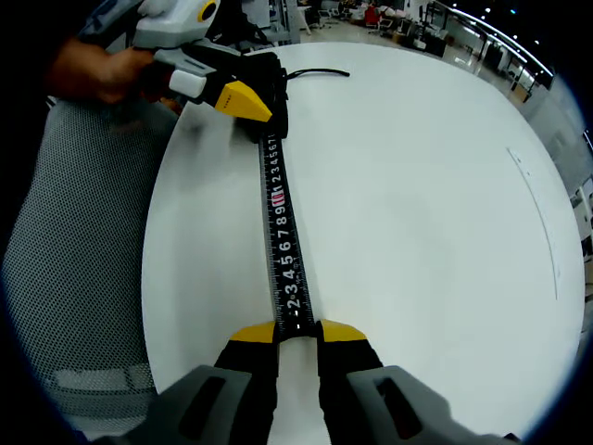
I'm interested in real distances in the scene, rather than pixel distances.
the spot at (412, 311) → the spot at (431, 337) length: 32 millimeters.
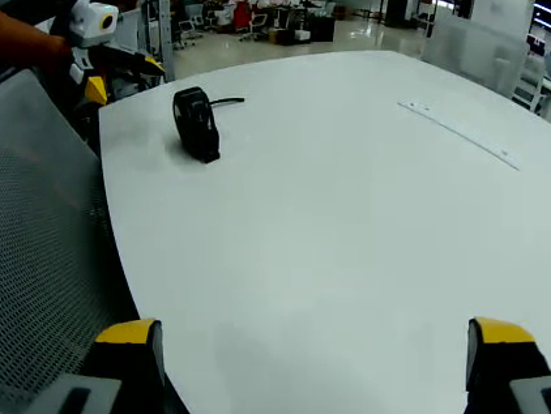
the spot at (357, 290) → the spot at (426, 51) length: 1278 millimeters.
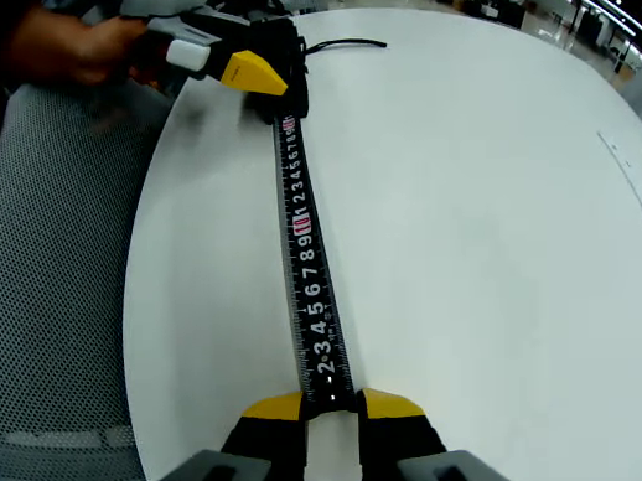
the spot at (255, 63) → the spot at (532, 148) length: 250 millimeters.
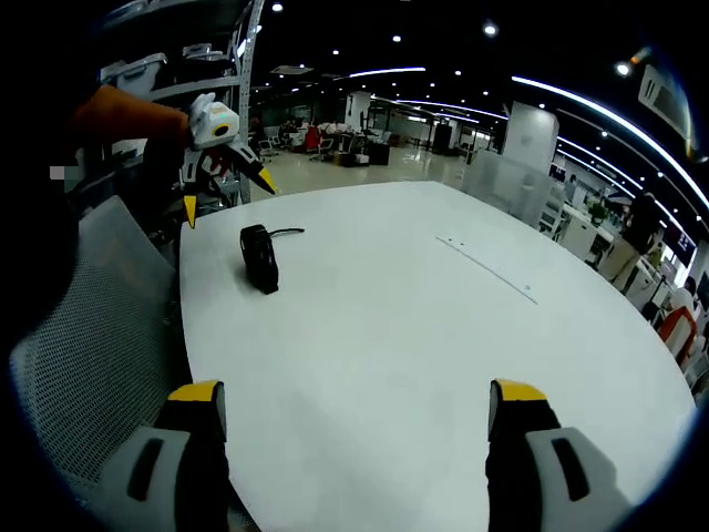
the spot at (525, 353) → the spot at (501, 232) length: 531 millimeters.
